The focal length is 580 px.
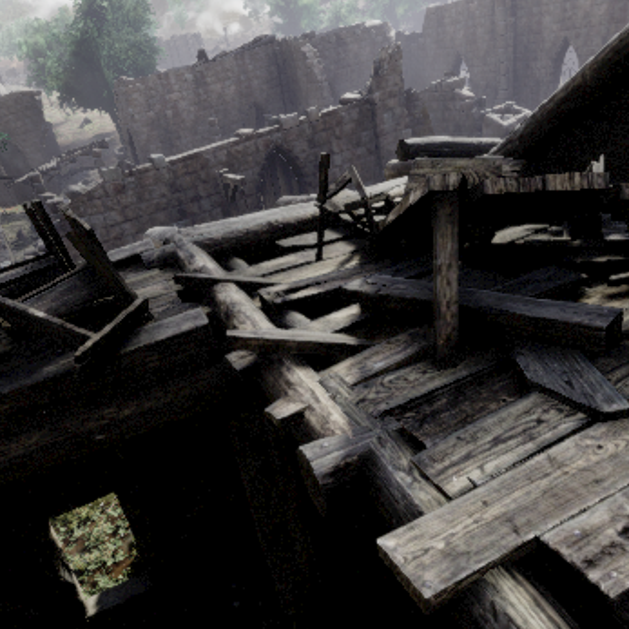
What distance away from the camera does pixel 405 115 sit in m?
21.5

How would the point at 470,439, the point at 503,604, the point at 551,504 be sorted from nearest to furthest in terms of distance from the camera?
the point at 503,604 → the point at 551,504 → the point at 470,439

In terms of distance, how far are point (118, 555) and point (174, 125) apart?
31.7 metres

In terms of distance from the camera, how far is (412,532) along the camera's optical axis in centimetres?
255

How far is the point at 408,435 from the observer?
10.8 ft

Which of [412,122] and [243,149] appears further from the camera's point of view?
[412,122]

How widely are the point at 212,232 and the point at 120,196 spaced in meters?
12.1

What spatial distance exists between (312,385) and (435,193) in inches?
55.9

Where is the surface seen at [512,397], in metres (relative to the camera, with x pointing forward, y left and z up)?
(3.34, -1.14, -0.50)

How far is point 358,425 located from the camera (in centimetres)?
340

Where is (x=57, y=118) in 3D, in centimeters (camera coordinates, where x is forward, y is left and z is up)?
(6940, 2969, 2192)

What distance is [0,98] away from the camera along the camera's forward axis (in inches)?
1512

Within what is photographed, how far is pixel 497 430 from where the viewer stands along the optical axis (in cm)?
305

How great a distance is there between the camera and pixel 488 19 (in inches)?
1410

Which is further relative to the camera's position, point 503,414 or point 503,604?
point 503,414

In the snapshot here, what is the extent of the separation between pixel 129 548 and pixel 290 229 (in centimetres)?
707

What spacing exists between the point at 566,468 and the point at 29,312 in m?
3.99

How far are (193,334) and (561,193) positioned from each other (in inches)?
118

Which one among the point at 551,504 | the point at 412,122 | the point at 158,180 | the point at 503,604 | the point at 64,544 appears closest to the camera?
the point at 503,604

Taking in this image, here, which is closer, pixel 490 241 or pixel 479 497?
pixel 479 497

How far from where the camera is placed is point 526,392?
11.0 feet

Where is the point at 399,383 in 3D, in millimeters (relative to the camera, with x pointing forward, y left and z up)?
(3664, -536, -457)

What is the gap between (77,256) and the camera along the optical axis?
17.9 meters
